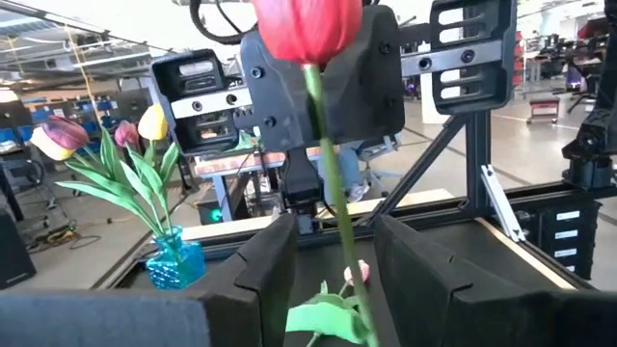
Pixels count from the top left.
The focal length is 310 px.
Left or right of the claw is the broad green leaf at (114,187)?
left
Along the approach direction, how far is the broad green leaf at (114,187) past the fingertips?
about 29.7 cm
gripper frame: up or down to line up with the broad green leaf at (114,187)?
down
